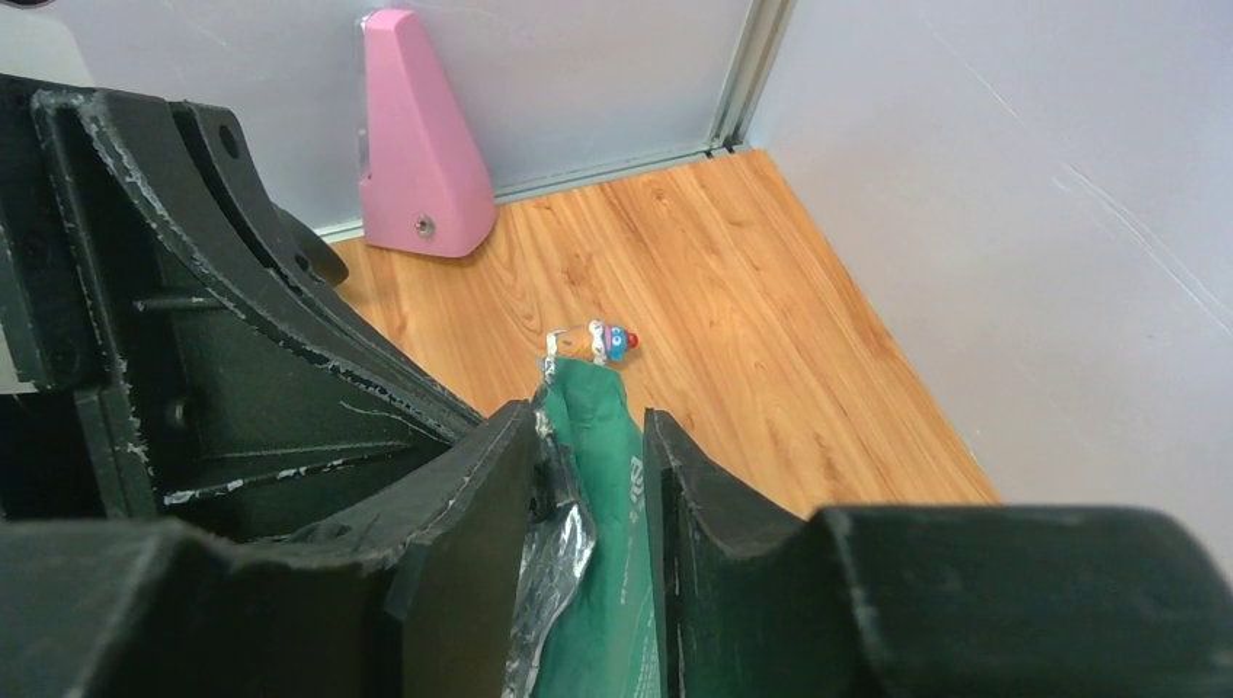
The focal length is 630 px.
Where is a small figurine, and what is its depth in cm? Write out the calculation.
Location: (596, 342)
Edge pixels: (548, 334), (636, 347)
Size in the image = sqrt((636 - 548)^2 + (347 - 334)^2) = 89 px
Actual size: about 7.9 cm
Depth = focal length * actual size / size in the image = 630 * 7.9 / 89 = 55.9 cm
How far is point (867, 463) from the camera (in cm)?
55.1
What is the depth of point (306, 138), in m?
0.560
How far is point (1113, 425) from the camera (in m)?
0.441
